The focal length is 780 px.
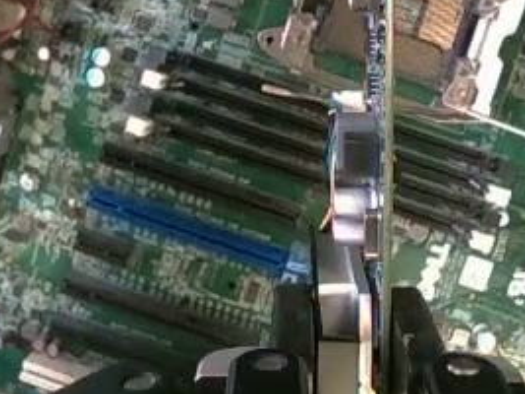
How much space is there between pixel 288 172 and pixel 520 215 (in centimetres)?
9.9

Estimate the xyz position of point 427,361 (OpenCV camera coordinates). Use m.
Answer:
(0.025, 0.024, 0.119)

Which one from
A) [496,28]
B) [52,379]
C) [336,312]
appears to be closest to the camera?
[336,312]

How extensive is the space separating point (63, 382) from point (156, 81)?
0.140 meters

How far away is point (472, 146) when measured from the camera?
31.9cm

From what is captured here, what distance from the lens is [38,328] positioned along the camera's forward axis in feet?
1.187

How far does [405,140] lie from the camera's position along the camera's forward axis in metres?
0.320

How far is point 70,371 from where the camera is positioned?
1.164 feet

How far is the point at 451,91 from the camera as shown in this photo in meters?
0.312

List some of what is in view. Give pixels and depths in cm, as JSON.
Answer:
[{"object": "gpu", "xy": [360, 170], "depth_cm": 14.8}]

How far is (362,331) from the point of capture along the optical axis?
0.449ft

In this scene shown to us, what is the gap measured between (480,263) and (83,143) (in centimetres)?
17.8

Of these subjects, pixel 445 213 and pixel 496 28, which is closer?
pixel 496 28

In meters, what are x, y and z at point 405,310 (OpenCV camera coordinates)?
(0.025, 0.020, 0.139)

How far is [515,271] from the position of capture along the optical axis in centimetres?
32.9

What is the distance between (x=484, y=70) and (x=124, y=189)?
0.529 feet

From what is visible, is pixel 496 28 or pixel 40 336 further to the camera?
pixel 40 336

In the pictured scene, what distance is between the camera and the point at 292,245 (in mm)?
338
